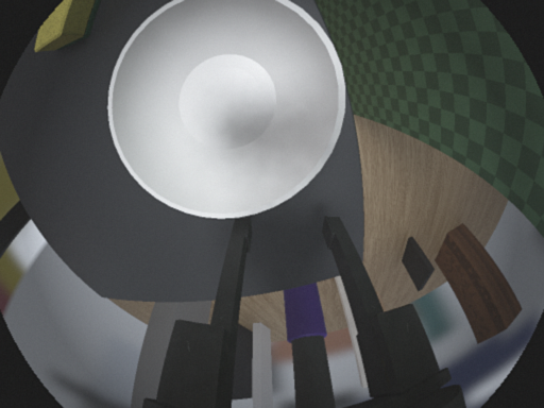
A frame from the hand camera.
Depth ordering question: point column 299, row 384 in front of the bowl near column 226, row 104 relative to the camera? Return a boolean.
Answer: false
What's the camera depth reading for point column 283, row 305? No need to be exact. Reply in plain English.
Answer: Estimated at 2092 mm.
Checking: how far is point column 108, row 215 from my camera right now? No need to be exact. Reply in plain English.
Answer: Estimated at 136 mm.
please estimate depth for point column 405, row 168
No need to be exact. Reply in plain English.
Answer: The depth is 1058 mm.
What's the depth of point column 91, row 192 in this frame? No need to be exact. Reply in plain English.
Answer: It's 120 mm away.
